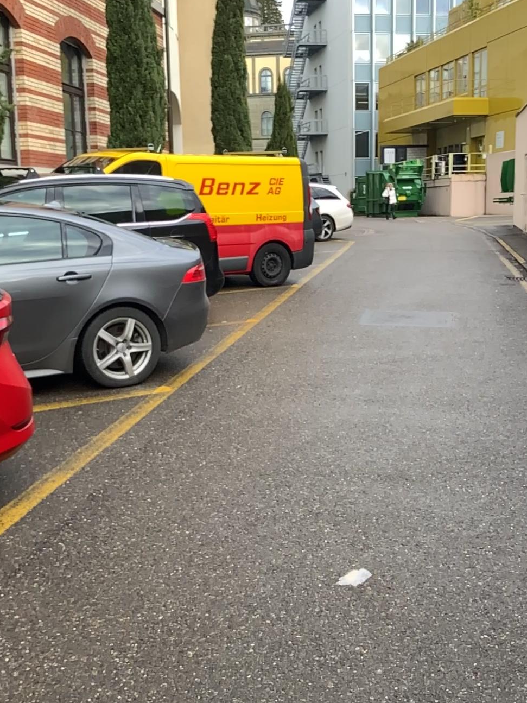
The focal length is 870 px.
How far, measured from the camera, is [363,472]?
15.2 feet

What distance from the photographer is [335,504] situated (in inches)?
166

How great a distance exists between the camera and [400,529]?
12.8ft

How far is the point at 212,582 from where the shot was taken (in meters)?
3.42

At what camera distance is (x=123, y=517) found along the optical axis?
4068 mm

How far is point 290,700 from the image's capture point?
8.66 ft

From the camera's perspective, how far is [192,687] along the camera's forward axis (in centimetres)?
271

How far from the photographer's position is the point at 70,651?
2926 mm

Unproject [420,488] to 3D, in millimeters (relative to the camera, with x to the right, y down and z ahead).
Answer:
(792, 692, 4383)

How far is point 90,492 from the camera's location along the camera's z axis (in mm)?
4380
